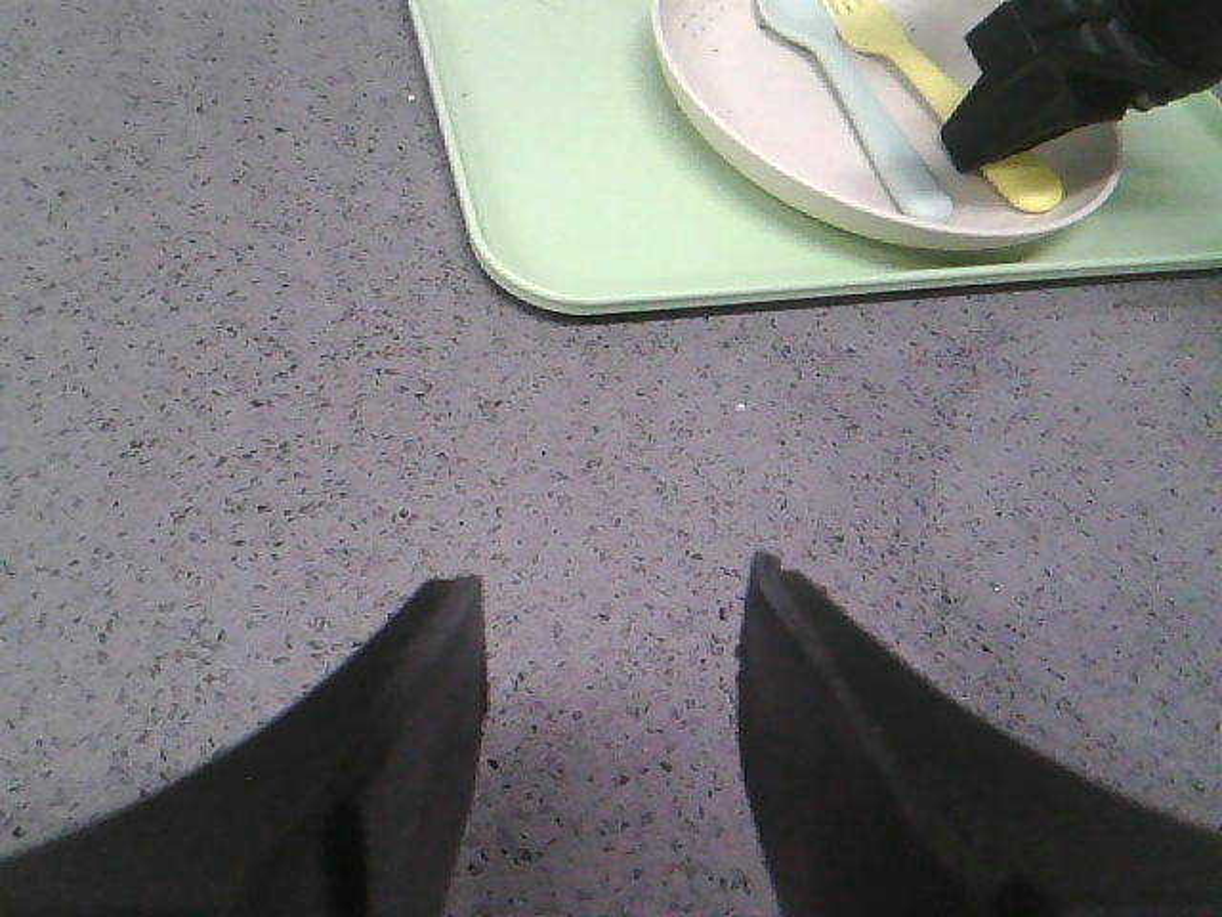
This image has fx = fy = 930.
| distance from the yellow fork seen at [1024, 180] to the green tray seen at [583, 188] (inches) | 7 |
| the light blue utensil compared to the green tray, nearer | green tray |
